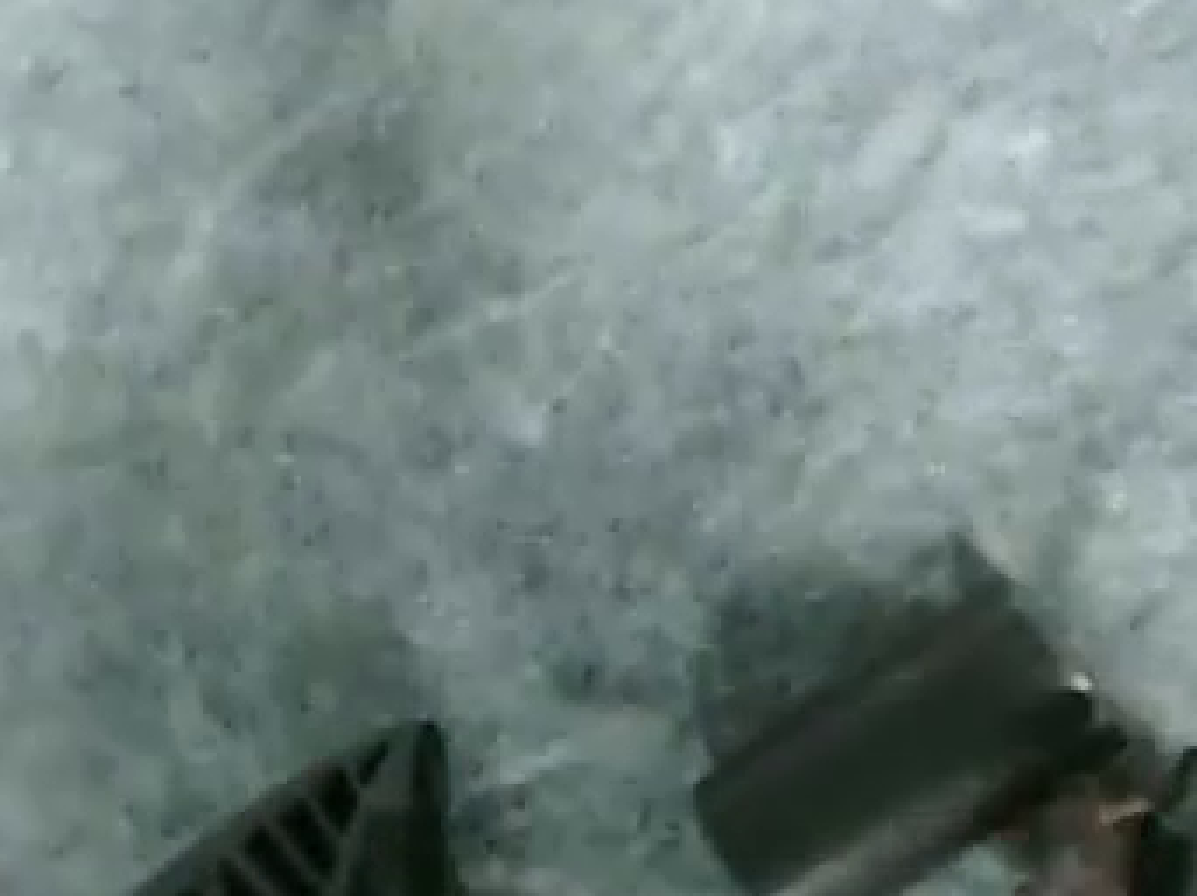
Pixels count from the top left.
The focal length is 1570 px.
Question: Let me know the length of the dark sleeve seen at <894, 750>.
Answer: ~32 mm

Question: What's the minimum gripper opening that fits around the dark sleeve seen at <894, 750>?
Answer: ~17 mm

